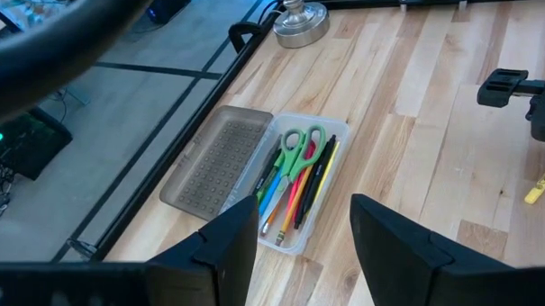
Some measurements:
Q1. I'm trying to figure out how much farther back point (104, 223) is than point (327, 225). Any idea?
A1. That's about 1.44 metres.

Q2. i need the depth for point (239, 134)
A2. Somewhere near 0.55 metres.

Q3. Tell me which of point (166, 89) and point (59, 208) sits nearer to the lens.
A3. Point (59, 208) is nearer.

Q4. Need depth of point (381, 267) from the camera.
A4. I'd estimate 0.08 metres.

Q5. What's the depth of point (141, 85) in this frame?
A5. It's roughly 2.68 metres from the lens.

